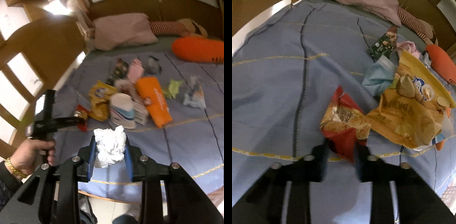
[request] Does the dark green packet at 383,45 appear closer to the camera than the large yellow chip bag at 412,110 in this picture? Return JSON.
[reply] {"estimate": false}
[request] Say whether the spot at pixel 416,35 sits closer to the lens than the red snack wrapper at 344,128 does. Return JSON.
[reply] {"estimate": false}
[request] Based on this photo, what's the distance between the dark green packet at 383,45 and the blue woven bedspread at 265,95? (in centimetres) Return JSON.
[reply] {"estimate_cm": 27.6}
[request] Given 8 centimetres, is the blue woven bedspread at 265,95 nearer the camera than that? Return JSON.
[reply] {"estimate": false}
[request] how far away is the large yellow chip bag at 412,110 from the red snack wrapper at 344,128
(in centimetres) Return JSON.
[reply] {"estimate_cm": 8.6}
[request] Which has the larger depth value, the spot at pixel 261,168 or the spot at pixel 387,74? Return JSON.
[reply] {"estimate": "spot at pixel 387,74"}
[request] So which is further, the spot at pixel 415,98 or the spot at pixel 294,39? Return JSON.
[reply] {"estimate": "spot at pixel 294,39"}
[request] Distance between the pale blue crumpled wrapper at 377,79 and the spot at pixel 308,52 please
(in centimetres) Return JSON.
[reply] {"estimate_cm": 12.5}
